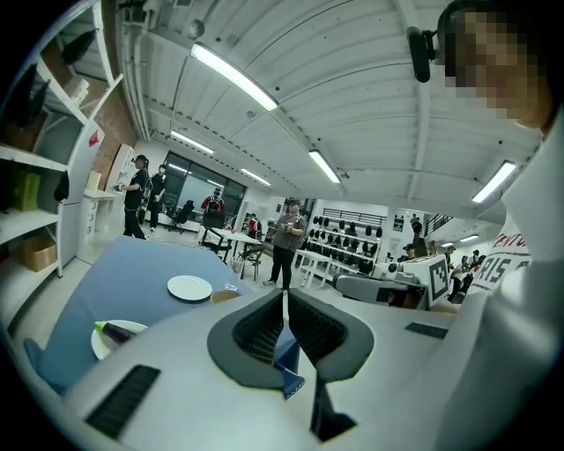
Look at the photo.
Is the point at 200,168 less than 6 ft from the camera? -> No
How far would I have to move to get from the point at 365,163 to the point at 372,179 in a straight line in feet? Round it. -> 2 ft
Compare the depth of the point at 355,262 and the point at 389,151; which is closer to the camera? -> The point at 389,151
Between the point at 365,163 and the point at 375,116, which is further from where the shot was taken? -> The point at 365,163
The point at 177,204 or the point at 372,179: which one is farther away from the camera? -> The point at 177,204
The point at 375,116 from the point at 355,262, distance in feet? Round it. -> 10 ft
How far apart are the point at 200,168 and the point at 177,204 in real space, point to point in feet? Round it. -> 5 ft
